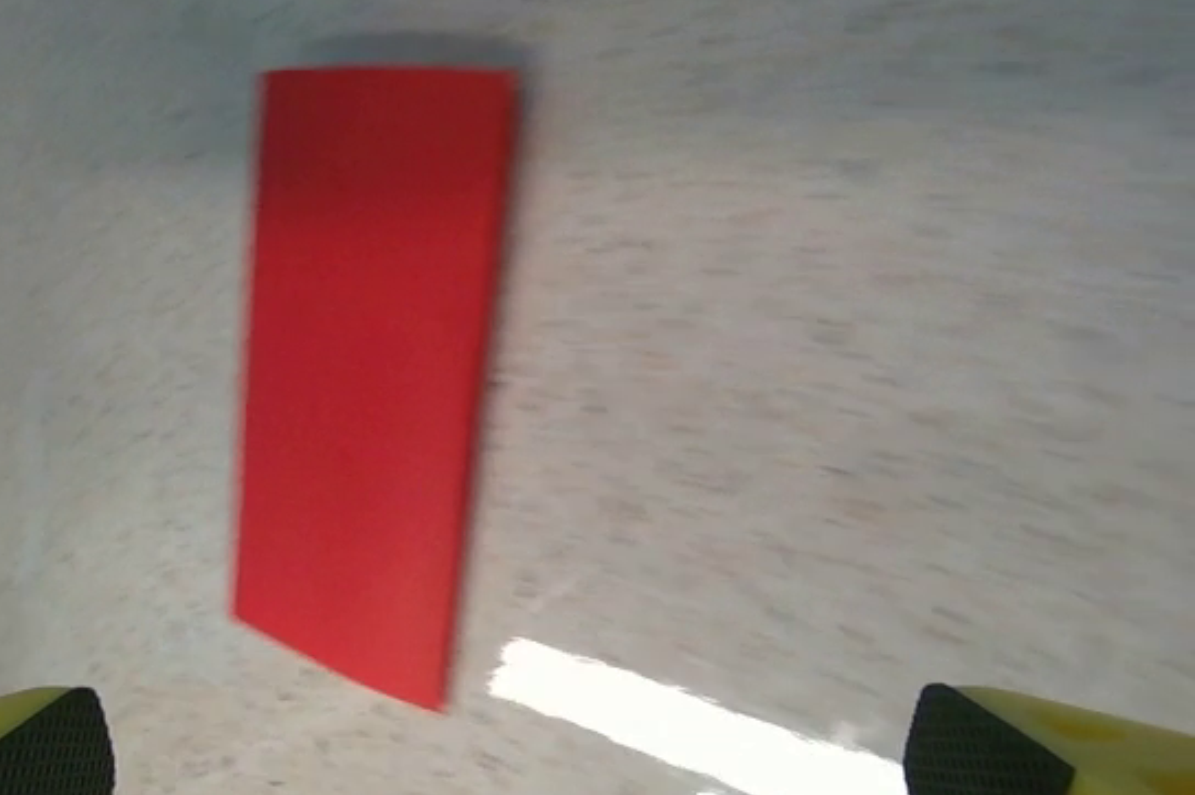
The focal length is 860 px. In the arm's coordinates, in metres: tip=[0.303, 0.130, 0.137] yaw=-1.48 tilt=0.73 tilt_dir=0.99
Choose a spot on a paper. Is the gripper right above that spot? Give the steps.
Paper: at (372, 372)
Going straight down, the gripper lands at: (829, 543)
Error right in the image ≈ -0.140 m
Error up in the image ≈ 0.043 m
Image right, in the arm's axes = (cos(yaw), sin(yaw)) = (cos(-1.48), sin(-1.48)) = (0.091, -0.996)
Image up, in the arm's axes = (-sin(yaw), cos(yaw)) = (0.996, 0.091)
Move = error right × image right + error up × image up = -0.140 × (0.091, -0.996) + 0.043 × (0.996, 0.091) = (0.030, 0.143) m
Target = tip + move = (0.303, 0.130) + (0.030, 0.143) = (0.333, 0.273) m
Length of the move = √(0.030² + 0.143²) = 0.146 m
Lined up (within 0.02 m)? 0.146 ≥ 0.02, so no
